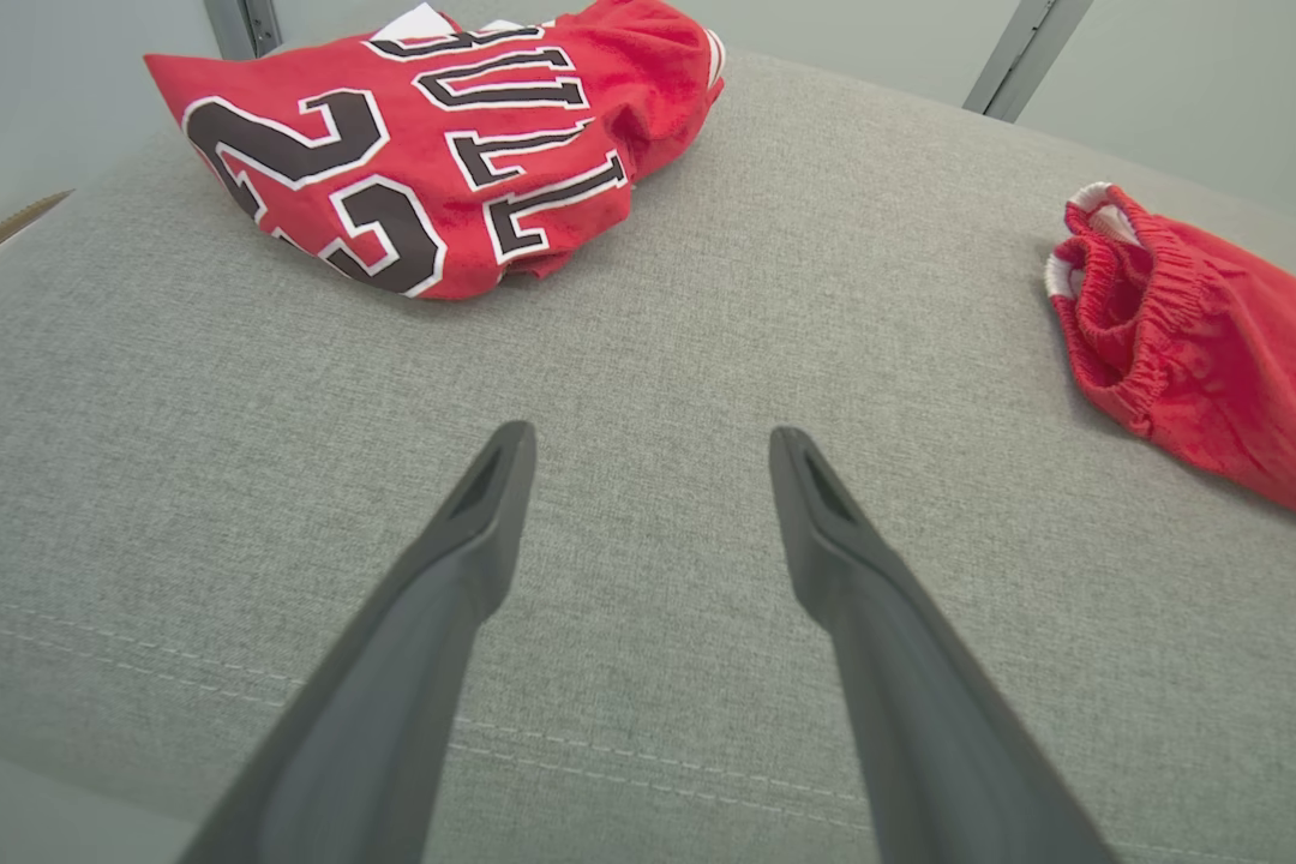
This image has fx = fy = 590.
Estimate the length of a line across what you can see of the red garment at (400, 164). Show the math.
Physical span ≈ 19.6 cm
Edges: (226, 186), (699, 128)
Span in the image = sqrt((699 - 226)^2 + (186 - 128)^2) = 477 px
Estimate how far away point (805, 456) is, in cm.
9.6
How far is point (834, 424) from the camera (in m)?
0.216
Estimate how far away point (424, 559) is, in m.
0.075
